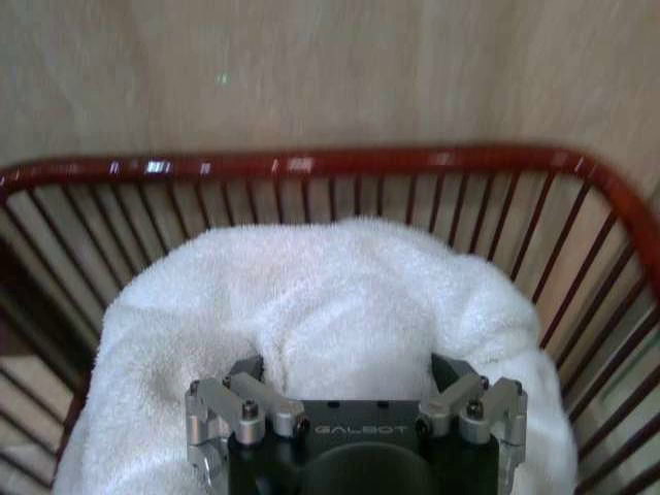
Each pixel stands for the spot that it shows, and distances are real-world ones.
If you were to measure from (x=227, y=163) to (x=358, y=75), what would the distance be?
10.2 cm

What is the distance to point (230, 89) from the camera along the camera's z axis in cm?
22.8

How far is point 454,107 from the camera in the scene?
0.237 metres

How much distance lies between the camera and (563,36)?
21.6cm

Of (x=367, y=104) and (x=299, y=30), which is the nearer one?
(x=299, y=30)

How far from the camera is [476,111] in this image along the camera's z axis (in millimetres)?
239

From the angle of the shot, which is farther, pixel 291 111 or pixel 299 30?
pixel 291 111

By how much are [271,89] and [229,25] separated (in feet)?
0.126

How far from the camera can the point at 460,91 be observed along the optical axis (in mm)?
232

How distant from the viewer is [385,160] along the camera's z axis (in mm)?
230

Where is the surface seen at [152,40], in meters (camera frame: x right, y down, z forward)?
(-0.116, -0.100, 0.210)

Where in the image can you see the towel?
(340,300)

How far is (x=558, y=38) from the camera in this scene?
21.7 cm

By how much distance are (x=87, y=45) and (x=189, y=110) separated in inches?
2.53

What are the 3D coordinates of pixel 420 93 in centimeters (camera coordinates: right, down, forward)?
(6.0, -8.3, 23.2)

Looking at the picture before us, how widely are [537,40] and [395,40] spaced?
94 mm

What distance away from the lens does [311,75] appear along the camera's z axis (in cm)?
22.5
